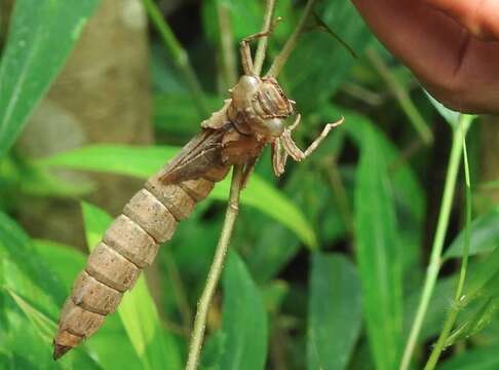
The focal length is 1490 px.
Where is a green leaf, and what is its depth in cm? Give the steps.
Pixel: (159, 157)
Endpoints: (42, 159), (309, 223)
Size in the image = √((309 − 42)² + (223 − 159)²) = 275 px
True size ≈ 4.0 cm
Distance = focal length × true size ÷ size in the image = 1490 × 4.0 ÷ 275 = 21.7 cm
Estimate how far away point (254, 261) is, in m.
0.263
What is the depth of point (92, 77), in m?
0.246
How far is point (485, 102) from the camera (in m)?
0.150
